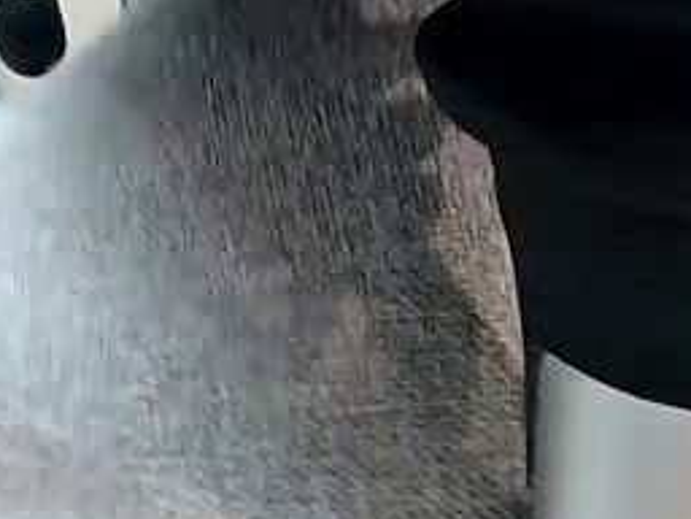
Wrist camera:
(1) Tell me how far into the scene pixel (295,177) sits, measured from the camera.
Solution: Depth: 96mm.
(2) Does pixel (438,236) appear closer to the camera than pixel (516,125) in this picture? Reply YES or NO.
Solution: NO
(3) Please identify which of pixel (597,290) and pixel (322,12) is nearest the camera.
Solution: Pixel (597,290), it seems.
(4) I want to know how far pixel (139,14) is from the camera.
Solution: Roughly 97mm from the viewpoint.
